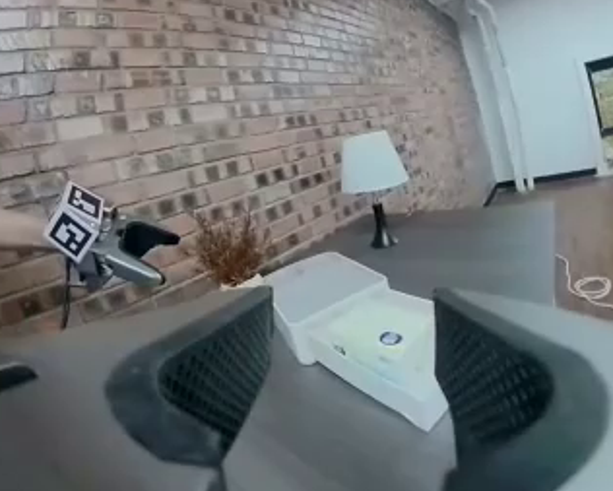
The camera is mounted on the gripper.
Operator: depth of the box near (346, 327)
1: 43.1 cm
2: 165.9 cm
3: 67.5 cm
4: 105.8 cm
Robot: 1
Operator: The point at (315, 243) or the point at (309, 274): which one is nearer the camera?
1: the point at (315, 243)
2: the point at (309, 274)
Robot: 2
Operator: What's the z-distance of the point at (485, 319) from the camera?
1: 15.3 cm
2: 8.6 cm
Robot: 2
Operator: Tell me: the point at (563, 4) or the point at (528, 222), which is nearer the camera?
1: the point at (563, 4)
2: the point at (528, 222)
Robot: 2
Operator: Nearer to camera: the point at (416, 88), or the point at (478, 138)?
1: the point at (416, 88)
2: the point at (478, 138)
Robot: 1
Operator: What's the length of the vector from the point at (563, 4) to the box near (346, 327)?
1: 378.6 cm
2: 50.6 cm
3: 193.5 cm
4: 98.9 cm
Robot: 1
